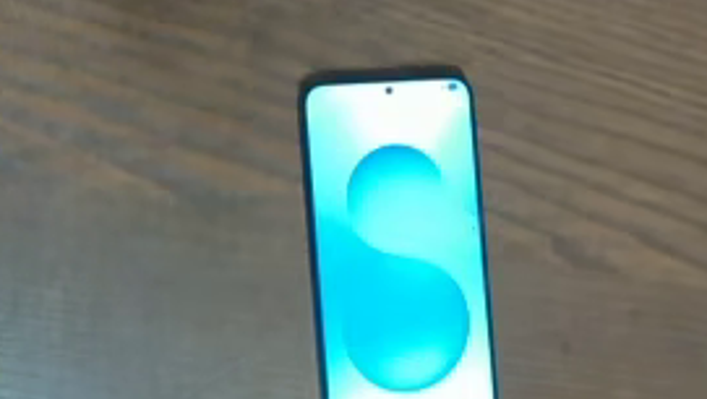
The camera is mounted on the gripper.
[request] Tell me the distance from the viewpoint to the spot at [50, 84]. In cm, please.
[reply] Maybe 32.4 cm.
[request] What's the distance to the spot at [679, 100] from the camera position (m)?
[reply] The spot at [679, 100] sits about 0.406 m away.
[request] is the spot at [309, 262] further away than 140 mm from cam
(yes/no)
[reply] Yes
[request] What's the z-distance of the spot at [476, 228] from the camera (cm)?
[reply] 36.4 cm.
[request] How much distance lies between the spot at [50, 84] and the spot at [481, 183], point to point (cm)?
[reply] Approximately 18.4 cm.
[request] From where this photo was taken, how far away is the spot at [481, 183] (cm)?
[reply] About 37.5 cm from the camera.
